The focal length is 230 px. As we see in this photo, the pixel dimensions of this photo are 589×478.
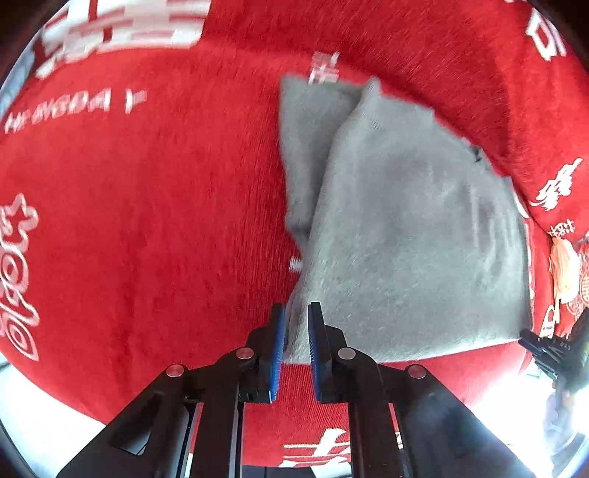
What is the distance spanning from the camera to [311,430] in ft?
0.538

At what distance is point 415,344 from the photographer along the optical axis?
161 millimetres

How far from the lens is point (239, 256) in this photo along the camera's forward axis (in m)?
0.170

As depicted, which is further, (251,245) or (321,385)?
(251,245)

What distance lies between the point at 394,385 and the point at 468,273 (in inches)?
7.54

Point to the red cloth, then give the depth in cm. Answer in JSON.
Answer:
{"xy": [147, 220], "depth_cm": 16.5}

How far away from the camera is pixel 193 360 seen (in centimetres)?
15.6

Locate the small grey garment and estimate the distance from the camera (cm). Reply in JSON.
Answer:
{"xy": [405, 227], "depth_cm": 16.6}

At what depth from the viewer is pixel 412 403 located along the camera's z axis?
0.050 m

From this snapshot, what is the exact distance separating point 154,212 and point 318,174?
0.462 ft

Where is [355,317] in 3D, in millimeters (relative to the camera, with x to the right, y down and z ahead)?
(42, 49, 150)

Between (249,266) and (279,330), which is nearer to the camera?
(279,330)

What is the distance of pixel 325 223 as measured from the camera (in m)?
0.148

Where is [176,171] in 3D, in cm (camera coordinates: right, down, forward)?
(-10.5, -6.9, 17.5)

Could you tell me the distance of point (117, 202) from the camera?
15.6cm

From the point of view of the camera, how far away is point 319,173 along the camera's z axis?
0.533ft

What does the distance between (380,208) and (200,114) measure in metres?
0.195

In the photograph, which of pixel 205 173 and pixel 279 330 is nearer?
pixel 279 330

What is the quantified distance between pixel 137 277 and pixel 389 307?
208 millimetres
